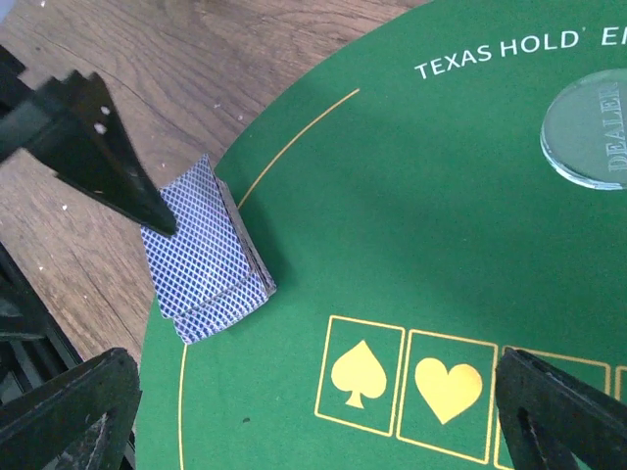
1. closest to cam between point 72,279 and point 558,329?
Point 558,329.
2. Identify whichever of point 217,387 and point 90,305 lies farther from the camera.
Point 90,305.
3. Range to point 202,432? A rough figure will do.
~23 centimetres.
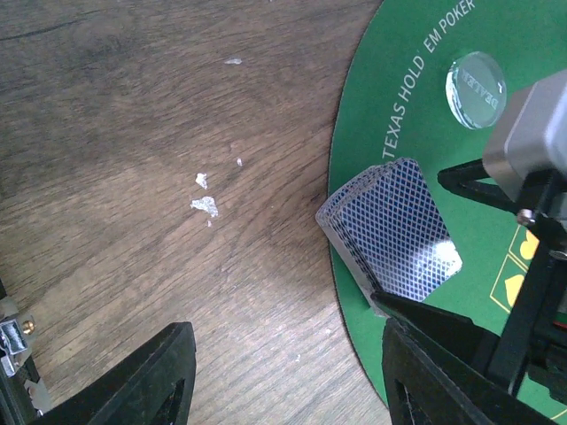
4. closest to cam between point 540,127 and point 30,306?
Point 540,127.
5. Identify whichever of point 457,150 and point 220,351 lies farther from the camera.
Point 457,150.
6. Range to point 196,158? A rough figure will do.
~20 centimetres.
